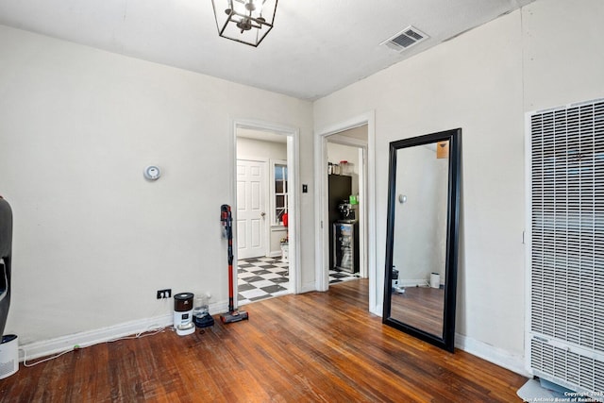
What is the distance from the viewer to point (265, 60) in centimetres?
292

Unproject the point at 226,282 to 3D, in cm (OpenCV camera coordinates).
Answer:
(-88, 94, 334)

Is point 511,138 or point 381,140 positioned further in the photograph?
point 381,140

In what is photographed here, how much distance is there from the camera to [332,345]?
2516mm

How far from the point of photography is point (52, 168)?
247cm

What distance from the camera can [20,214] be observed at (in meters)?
2.34

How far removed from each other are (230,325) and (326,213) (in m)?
1.87

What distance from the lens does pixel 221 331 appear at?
111 inches

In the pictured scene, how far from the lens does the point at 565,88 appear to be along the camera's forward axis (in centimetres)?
193

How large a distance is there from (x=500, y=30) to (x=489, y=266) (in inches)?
72.4

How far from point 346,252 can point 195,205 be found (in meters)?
2.94

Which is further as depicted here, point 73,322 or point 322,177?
point 322,177

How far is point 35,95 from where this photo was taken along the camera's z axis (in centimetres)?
241

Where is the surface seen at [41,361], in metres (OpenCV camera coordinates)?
(-2.08, 1.27, 2.31)

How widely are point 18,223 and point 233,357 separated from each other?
2.04m

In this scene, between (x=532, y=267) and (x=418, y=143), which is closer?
(x=532, y=267)

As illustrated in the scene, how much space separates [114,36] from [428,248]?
3.35 meters

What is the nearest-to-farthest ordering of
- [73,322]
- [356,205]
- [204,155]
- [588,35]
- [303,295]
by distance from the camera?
[588,35], [73,322], [204,155], [303,295], [356,205]

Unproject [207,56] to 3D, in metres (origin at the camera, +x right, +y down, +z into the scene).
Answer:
(-0.93, -1.42, 2.82)

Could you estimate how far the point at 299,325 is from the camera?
9.68ft

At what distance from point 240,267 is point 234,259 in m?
2.24

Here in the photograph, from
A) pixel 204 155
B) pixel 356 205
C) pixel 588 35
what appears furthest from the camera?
pixel 356 205

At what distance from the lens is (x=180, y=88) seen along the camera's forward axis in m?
3.08
